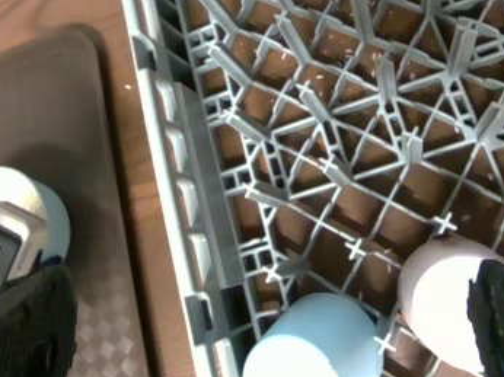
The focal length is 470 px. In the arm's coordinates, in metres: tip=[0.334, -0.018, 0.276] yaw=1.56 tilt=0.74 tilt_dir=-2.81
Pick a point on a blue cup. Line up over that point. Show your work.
Blue cup: pixel (315, 357)
Where the gripper would land: (374, 270)
Gap right in the picture ≈ -0.028 m
Gap up in the picture ≈ -0.044 m
Picture right, in the arm's axes = (cos(yaw), sin(yaw)) = (cos(1.56), sin(1.56)) = (0.011, 1.000)
Picture up, in the arm's axes = (-sin(yaw), cos(yaw)) = (-1.000, 0.011)
Move = gap right × picture right + gap up × picture up = -0.028 × (0.011, 1.000) + (-0.044) × (-1.000, 0.011) = (0.044, -0.028) m
Goal = tip + move = (0.334, -0.018) + (0.044, -0.028) = (0.378, -0.046) m
Length of the move = √(0.044² + (-0.028)²) = 0.052 m
Lined up to begin with (within 0.02 m)? 0.052 ≥ 0.02, so no
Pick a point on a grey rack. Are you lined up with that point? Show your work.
Grey rack: pixel (395, 101)
Where the gripper would land: (374, 270)
Gap right in the picture ≈ 0.024 m
Gap up in the picture ≈ 0.126 m
Picture right, in the arm's axes = (cos(yaw), sin(yaw)) = (cos(1.56), sin(1.56)) = (0.011, 1.000)
Picture up, in the arm's axes = (-sin(yaw), cos(yaw)) = (-1.000, 0.011)
Move = gap right × picture right + gap up × picture up = 0.024 × (0.011, 1.000) + 0.126 × (-1.000, 0.011) = (-0.126, 0.025) m
Goal = tip + move = (0.334, -0.018) + (-0.126, 0.025) = (0.208, 0.007) m
Length of the move = √((-0.126)² + 0.025²) = 0.128 m
Lined up (within 0.02 m)? 0.128 ≥ 0.02, so no
